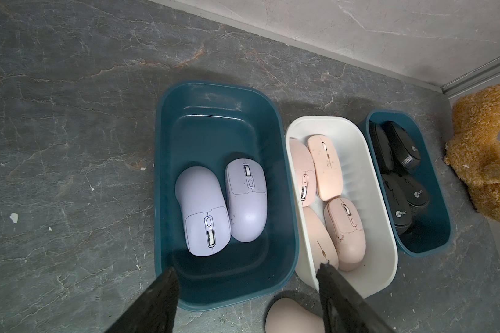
Which way is the topmost black mouse at [405, 152] from the gripper, left or right?
Confirmed: right.
Which way is the teal plastic box at [218, 122] from the gripper, left or right?
Confirmed: left.
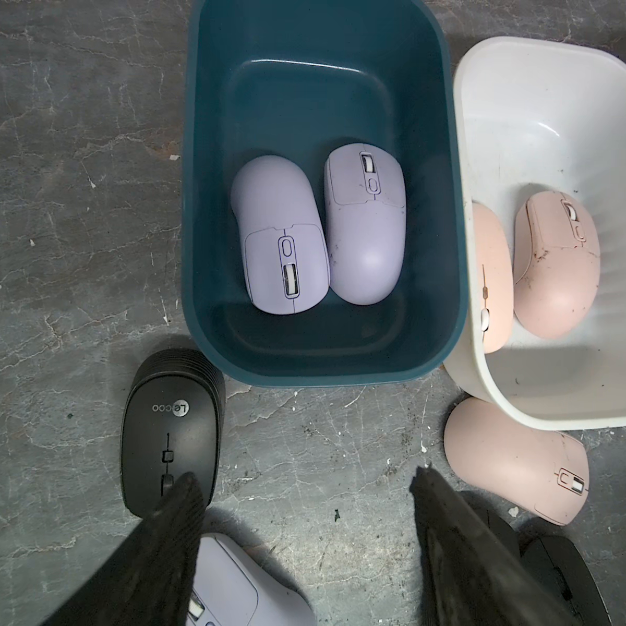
Which way is the white bin at [555, 109] from the gripper, left or right?
Confirmed: right.
Which way is the black mouse at [172, 418] from the gripper, left or right?
Confirmed: left.
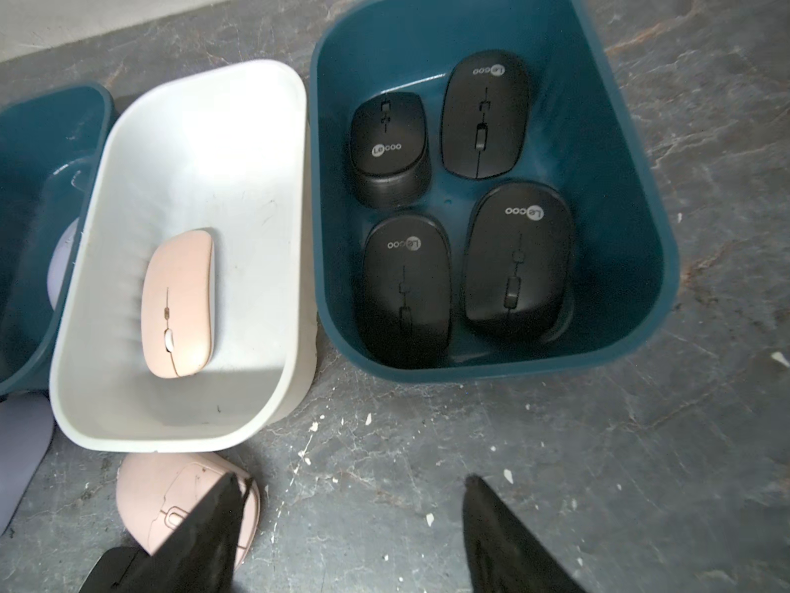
Which way is the gripped black mouse at [520, 227] from the gripper, left or right?
Confirmed: right.
Which way is the teal bin at [397, 44] from the gripper, left or right?
Confirmed: right.
